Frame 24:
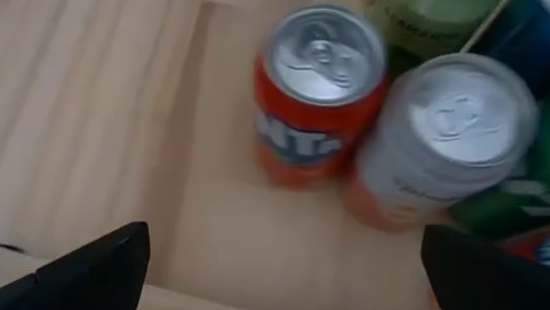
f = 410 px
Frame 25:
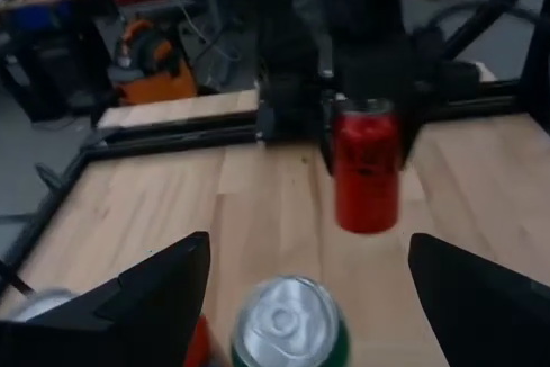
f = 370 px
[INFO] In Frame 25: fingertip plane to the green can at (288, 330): 5 cm
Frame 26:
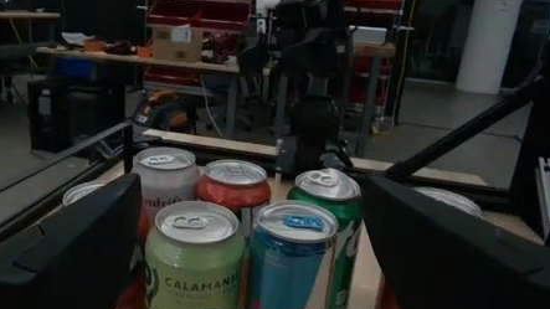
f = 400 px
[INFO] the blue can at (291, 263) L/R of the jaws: right
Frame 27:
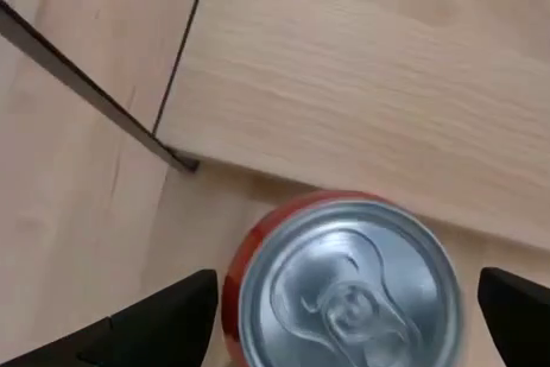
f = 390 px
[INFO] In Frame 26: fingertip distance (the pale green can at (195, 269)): 15 cm
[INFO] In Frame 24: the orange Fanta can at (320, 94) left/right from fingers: 2 cm right
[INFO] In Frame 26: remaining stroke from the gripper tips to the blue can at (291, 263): 10 cm
